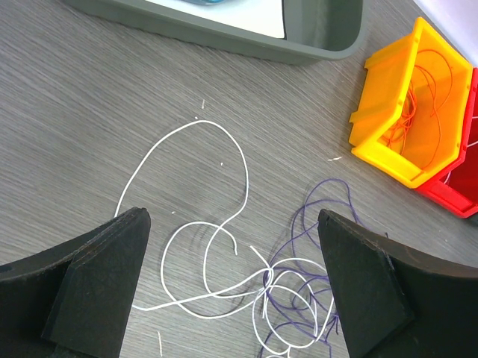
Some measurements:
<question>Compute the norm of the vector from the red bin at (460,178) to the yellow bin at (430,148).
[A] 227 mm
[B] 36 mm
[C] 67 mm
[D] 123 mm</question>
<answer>[D]</answer>
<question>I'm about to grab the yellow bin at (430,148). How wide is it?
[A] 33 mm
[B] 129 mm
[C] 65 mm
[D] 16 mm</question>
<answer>[B]</answer>
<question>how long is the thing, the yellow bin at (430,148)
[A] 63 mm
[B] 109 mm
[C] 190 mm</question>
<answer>[C]</answer>
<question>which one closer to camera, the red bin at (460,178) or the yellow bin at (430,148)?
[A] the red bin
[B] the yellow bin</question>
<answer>[B]</answer>
